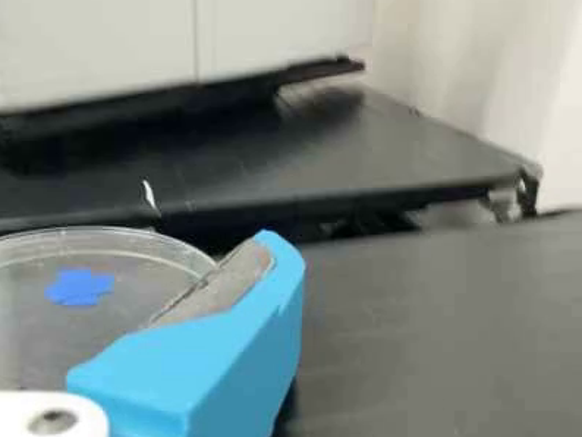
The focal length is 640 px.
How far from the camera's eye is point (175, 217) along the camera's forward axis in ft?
0.966

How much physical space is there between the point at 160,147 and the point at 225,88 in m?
0.067

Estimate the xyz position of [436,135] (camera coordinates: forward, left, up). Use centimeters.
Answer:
(40.5, -9.1, 5.3)

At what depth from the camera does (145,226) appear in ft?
0.964

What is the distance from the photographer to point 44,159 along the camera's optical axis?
0.355 meters

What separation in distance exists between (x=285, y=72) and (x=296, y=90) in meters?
0.064

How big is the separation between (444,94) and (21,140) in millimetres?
318

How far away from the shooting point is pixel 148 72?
0.356 meters

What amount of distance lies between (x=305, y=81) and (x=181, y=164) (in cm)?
15.9

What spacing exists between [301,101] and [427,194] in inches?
7.11

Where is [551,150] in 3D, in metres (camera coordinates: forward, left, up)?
(0.412, -0.164, 0.044)

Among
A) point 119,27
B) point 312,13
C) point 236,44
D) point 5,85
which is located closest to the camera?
point 5,85

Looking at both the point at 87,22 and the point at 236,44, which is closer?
the point at 87,22

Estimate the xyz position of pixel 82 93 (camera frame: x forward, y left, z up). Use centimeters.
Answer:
(33.0, 11.0, 6.6)

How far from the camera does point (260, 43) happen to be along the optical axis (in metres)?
0.414

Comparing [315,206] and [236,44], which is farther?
[236,44]

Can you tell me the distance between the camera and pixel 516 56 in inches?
16.81

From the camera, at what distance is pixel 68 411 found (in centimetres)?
6.9

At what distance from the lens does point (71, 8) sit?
0.311 meters

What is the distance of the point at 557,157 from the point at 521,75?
0.060m

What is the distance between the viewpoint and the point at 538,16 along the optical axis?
405 mm

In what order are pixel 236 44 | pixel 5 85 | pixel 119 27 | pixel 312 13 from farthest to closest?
pixel 312 13 > pixel 236 44 > pixel 119 27 > pixel 5 85
